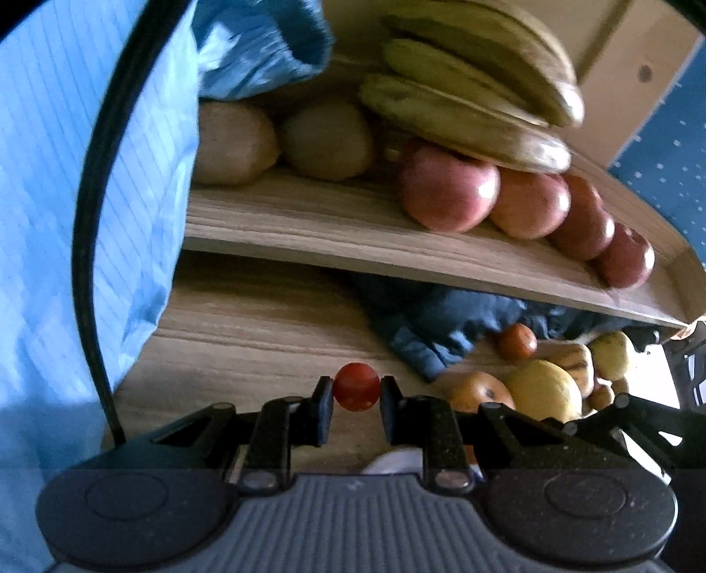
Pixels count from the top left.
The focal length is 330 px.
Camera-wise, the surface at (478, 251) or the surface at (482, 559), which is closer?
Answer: The surface at (482, 559)
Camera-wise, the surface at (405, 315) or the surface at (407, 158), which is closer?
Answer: The surface at (407, 158)
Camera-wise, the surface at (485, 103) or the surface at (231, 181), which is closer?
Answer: The surface at (485, 103)
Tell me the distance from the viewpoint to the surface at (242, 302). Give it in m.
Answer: 0.208 meters
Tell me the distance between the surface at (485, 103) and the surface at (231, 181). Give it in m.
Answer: 0.137 meters
